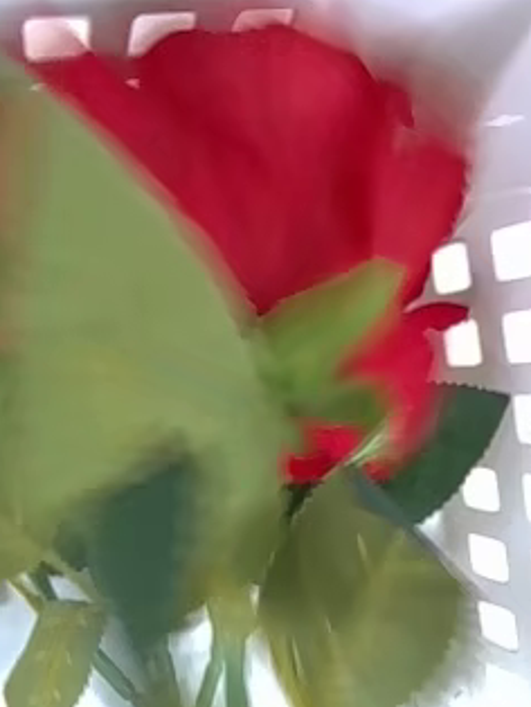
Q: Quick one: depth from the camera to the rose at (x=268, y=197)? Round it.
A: 23 cm
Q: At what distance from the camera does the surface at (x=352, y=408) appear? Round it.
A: 23 cm
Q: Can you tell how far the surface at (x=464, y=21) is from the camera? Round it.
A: 23 cm
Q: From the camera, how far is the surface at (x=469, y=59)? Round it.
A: 24 cm
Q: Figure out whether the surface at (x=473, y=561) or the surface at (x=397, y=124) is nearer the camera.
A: The surface at (x=397, y=124)
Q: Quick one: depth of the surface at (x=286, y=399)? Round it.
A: 23 cm
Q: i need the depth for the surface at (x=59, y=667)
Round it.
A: 23 cm
